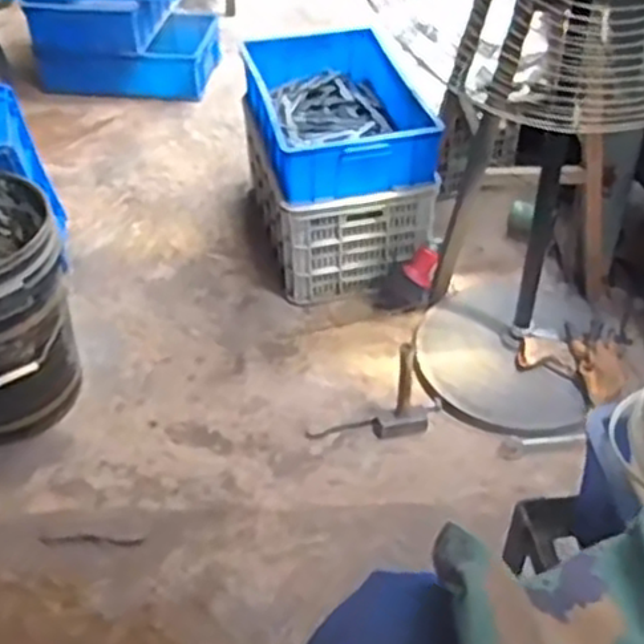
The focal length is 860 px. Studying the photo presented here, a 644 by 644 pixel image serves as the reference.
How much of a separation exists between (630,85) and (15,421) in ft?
5.25

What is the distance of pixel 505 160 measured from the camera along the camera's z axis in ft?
7.44

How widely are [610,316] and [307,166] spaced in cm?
81.4

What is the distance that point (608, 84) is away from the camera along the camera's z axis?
6.582 ft

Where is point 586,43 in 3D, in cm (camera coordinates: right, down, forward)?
(62.3, -65.9, 196.6)

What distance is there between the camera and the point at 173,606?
1.54m

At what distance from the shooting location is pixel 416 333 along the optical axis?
6.593ft

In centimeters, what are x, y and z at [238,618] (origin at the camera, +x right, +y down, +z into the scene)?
(-14.3, 51.3, 151.1)

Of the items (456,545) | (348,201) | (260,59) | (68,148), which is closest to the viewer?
(456,545)

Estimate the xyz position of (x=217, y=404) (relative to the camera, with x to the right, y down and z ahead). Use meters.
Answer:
(-0.231, 0.182, 1.930)

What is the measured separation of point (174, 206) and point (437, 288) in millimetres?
821

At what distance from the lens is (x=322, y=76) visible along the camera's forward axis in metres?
2.28

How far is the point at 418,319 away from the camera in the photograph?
2.10 metres

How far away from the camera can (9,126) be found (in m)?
1.81

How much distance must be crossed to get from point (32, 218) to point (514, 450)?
3.728 ft

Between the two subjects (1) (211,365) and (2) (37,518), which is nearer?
(2) (37,518)

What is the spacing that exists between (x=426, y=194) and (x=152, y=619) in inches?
44.19

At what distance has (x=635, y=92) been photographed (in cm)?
198.9

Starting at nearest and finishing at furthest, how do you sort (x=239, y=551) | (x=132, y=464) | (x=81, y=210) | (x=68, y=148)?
(x=239, y=551) → (x=132, y=464) → (x=81, y=210) → (x=68, y=148)

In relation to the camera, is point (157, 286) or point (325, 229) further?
point (157, 286)

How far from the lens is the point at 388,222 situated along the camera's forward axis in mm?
2059

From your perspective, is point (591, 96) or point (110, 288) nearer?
point (591, 96)

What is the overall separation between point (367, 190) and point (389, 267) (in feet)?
0.83
